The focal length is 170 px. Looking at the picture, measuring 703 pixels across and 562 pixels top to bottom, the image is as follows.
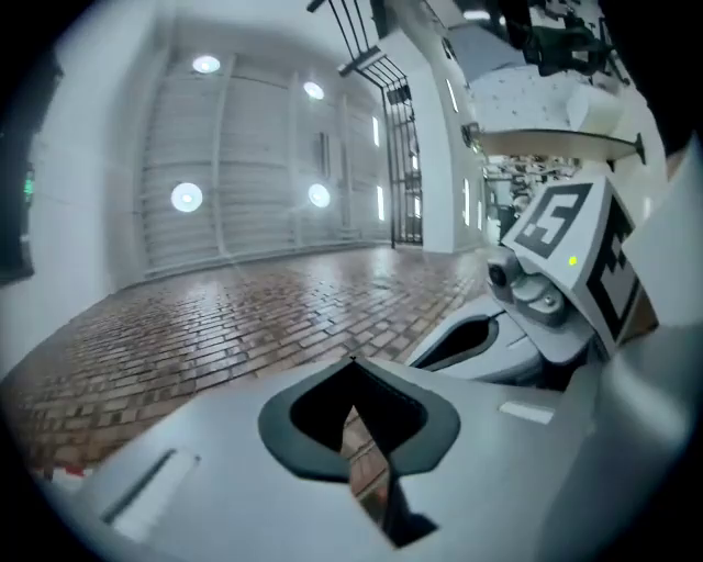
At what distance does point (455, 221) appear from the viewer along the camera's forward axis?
2.800 meters

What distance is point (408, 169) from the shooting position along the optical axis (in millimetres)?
3319

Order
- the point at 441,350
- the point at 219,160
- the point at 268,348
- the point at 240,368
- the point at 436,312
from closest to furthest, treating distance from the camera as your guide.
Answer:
the point at 441,350, the point at 240,368, the point at 268,348, the point at 436,312, the point at 219,160

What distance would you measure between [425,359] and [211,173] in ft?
13.903

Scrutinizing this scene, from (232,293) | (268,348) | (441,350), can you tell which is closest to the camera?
(441,350)

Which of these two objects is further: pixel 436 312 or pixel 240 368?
pixel 436 312

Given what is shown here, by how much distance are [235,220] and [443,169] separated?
4.241 metres

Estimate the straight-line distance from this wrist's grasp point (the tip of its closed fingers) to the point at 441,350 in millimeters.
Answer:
68

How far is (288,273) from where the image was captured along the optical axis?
169.7cm

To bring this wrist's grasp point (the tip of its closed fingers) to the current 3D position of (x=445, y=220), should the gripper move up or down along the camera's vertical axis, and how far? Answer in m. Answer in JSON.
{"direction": "up", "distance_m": 1.217}

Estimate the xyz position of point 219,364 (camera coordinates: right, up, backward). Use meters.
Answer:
(-0.433, -0.279, -0.425)

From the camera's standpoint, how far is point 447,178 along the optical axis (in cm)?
258.2

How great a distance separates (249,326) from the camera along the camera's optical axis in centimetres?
67.5

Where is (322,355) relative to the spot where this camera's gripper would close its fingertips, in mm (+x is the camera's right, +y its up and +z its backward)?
(-102, -192, -401)

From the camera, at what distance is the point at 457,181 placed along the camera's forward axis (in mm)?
2727

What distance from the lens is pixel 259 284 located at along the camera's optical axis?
132.2 centimetres

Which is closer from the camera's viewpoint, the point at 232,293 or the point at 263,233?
the point at 232,293

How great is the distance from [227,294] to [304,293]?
0.630 m

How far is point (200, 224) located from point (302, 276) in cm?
277.4

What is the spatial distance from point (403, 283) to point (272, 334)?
96.3cm

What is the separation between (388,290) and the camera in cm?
110.8

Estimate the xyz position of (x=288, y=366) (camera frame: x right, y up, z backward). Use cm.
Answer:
(-19.2, -26.4, -45.7)

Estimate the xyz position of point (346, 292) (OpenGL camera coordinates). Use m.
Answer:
(-0.030, -0.082, -1.092)

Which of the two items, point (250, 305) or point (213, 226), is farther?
point (213, 226)

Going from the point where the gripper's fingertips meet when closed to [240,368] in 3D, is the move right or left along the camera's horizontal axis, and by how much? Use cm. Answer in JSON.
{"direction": "left", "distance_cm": 35.5}

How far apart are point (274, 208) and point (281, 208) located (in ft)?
0.602

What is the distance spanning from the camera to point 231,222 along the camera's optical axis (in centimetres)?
286.0
